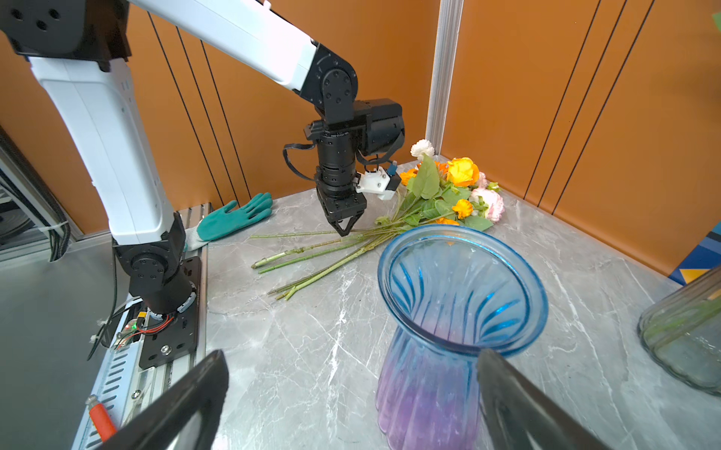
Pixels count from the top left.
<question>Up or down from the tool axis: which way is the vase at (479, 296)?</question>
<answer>Down</answer>
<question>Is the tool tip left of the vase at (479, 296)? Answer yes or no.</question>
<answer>Yes</answer>
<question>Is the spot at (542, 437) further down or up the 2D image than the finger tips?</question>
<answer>Down</answer>
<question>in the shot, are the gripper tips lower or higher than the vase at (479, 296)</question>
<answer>Lower</answer>
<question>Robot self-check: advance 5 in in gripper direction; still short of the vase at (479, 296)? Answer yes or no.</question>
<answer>No</answer>
